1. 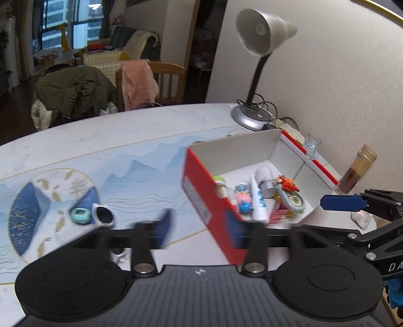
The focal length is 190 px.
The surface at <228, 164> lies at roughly 44.5 cm from the camera.
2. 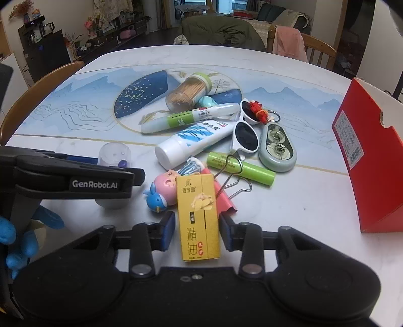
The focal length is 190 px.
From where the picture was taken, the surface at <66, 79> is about 51.2 cm away.
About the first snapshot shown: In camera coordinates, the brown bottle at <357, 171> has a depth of 41.5 cm.
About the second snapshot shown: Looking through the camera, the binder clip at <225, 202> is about 17.5 cm away.
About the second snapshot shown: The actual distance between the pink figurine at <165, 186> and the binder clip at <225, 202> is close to 5.9 cm.
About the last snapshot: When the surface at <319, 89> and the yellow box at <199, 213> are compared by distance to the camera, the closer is the yellow box at <199, 213>.
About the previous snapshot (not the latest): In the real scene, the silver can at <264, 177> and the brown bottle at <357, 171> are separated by 32.0 cm, point to point.
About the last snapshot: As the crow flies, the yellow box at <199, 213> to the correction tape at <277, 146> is 15.3 cm.
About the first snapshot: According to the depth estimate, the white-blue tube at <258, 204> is 36.5 cm from the camera.
